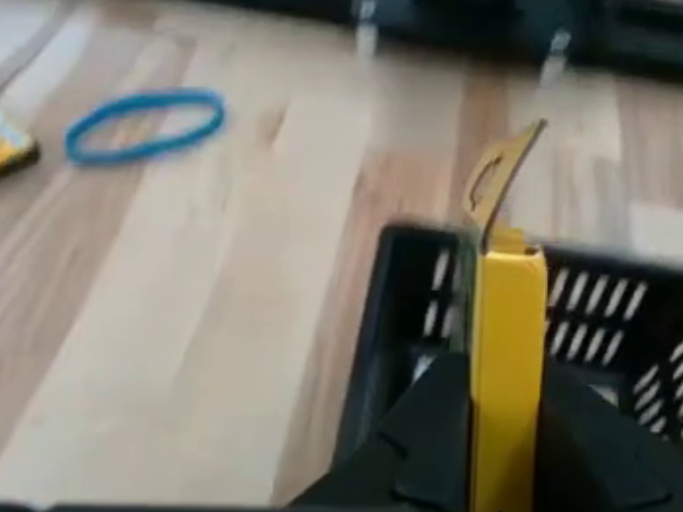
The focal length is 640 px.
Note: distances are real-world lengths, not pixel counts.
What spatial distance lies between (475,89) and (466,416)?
296 millimetres

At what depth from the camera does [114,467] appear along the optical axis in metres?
0.215

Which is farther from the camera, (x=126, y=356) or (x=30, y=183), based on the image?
(x=30, y=183)

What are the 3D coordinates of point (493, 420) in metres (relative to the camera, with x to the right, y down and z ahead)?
(0.020, 0.022, 0.083)

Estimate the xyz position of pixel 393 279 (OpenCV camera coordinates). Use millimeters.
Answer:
(17, 8, 205)

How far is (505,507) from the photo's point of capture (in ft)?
0.273

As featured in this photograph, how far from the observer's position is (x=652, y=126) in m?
0.332

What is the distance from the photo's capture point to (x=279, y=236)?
0.278m

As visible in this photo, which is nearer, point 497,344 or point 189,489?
point 497,344

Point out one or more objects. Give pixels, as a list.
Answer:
- black basket (556, 338)

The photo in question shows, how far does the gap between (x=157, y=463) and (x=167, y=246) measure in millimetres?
93

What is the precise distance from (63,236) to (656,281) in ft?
0.755

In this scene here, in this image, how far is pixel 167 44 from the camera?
0.363 metres

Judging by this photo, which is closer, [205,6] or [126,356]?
[126,356]

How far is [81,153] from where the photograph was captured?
11.92 inches

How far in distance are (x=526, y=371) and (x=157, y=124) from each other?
27.5 centimetres

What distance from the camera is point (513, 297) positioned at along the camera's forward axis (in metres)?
0.083

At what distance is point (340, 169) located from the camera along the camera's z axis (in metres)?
0.304
